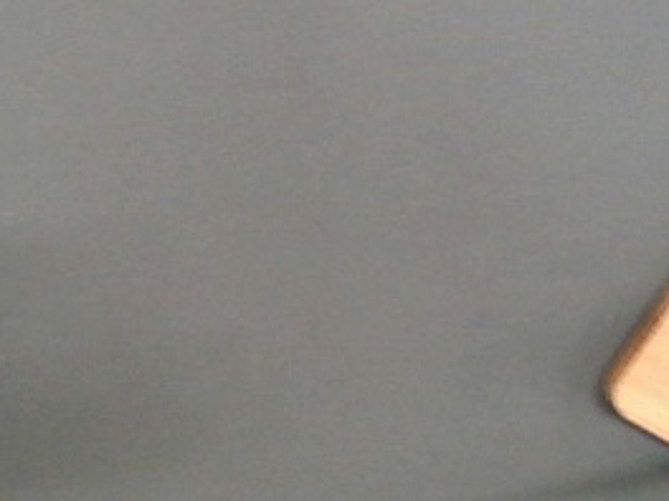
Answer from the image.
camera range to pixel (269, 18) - 391 mm
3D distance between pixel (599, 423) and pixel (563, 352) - 40 mm
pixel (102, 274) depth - 410 mm
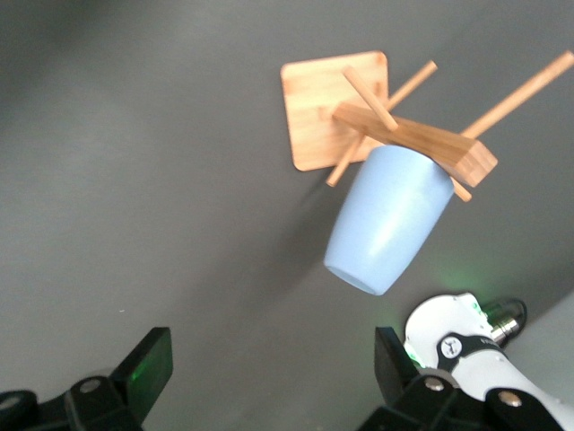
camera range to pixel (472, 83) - 559 mm
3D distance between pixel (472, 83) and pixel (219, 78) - 403 mm
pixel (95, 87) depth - 486 mm
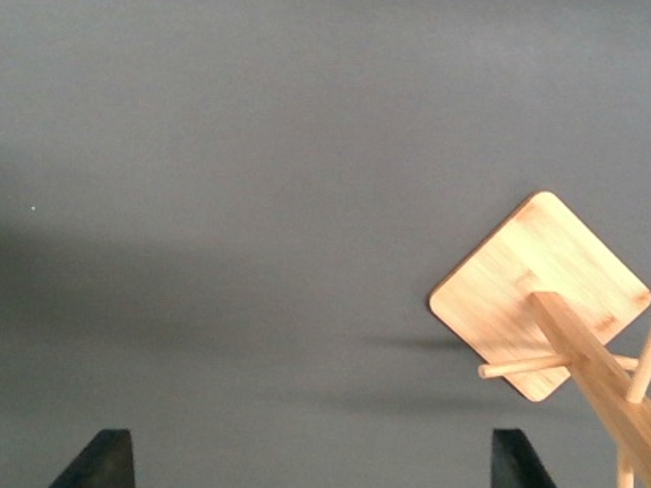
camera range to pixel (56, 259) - 624 mm
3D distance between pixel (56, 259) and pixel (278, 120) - 268 mm
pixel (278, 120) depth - 576 mm
